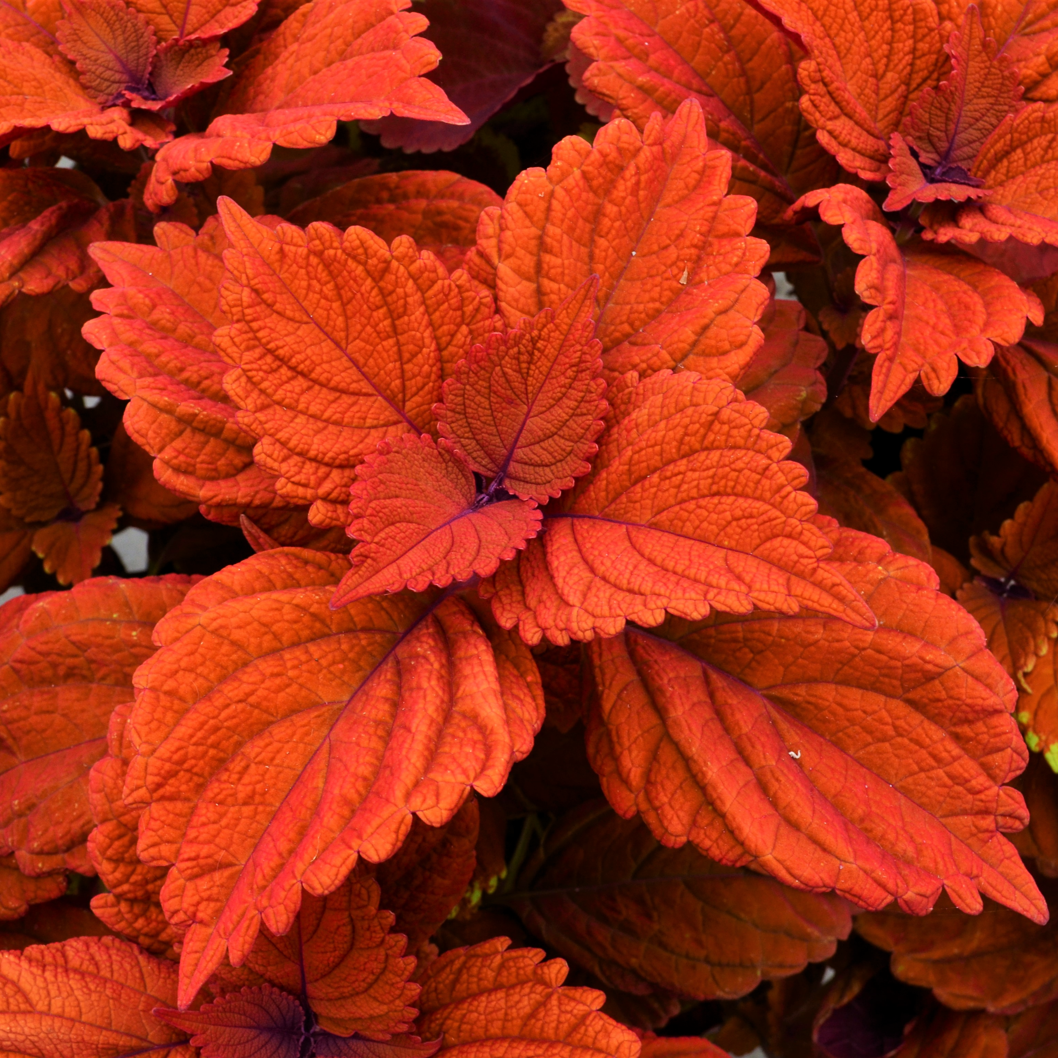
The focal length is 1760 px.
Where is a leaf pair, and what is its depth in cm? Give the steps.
Pixel: (491, 439)
Endpoints: (342, 604), (593, 284)
Size in pixels = √((593 - 342)² + (604 - 284)²) = 407 px
Real size ≈ 6.4 cm
Distance from the camera = focal length × real size / size in pixels = 1760 × 6.4 / 407 = 27.7 cm
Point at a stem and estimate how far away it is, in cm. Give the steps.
Pixel: (521, 851)
Endpoints: (505, 892), (535, 812)
Size in pixels = √((535 - 505)² + (892 - 812)²) = 85 px
Real size ≈ 2.0 cm
Distance from the camera = focal length × real size / size in pixels = 1760 × 2.0 / 85 = 41.4 cm
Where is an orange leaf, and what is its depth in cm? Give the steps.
Pixel: (804, 756)
Endpoints: (601, 692), (1020, 797)
Size in pixels = √((1020 - 601)² + (797 - 692)²) = 432 px
Real size ≈ 7.0 cm
Distance from the camera = focal length × real size / size in pixels = 1760 × 7.0 / 432 = 28.5 cm
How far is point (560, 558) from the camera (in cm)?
27.3
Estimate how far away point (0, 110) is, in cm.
31.8
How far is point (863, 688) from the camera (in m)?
0.289
